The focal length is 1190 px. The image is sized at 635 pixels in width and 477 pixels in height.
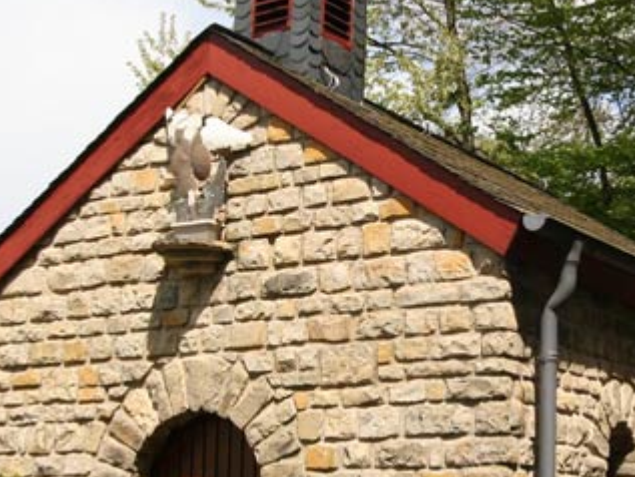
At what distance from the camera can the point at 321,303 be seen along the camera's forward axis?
29.8 feet

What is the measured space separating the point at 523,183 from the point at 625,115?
10.4 metres

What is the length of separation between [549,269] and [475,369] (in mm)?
974

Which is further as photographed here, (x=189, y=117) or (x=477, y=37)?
(x=477, y=37)

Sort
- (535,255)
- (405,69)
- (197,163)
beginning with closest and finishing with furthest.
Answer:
(535,255) < (197,163) < (405,69)

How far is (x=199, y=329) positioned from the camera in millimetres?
9822

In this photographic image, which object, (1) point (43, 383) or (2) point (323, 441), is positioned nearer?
(2) point (323, 441)

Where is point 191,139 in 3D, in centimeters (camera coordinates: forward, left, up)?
(998, 101, 80)

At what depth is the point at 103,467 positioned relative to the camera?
10220 millimetres

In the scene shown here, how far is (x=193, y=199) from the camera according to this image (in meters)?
9.98

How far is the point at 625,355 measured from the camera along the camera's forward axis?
9.32 meters

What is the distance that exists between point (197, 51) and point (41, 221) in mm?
2205

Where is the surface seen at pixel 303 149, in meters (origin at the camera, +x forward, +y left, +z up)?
(9.53, 0.10, 0.70)

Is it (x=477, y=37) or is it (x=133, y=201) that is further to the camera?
(x=477, y=37)

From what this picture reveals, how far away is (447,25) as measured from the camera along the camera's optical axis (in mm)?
23155

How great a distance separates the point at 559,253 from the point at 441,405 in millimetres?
1371

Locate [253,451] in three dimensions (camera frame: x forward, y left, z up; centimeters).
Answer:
(939, 49, -168)

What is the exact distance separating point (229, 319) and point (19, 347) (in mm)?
2491

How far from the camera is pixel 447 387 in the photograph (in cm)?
821

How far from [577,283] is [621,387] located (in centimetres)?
117

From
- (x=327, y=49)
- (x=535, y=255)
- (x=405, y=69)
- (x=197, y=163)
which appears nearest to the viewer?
(x=535, y=255)

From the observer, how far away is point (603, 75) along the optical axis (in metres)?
22.3

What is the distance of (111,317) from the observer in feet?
34.5
